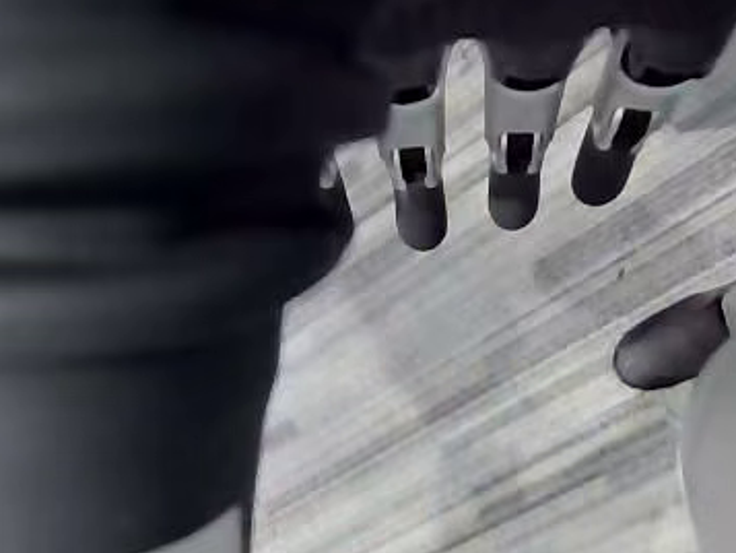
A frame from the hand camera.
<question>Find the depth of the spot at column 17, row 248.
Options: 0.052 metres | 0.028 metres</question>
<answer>0.052 metres</answer>
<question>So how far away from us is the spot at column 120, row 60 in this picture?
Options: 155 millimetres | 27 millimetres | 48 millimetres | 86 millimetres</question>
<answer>48 millimetres</answer>
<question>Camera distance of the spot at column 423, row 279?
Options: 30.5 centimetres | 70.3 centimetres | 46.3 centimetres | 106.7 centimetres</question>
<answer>70.3 centimetres</answer>
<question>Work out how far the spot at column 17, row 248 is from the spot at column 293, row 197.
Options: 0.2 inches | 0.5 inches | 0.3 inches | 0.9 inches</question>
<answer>0.9 inches</answer>
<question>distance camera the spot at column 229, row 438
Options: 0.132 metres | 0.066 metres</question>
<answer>0.066 metres</answer>
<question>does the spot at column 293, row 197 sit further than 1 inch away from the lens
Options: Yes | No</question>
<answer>Yes</answer>
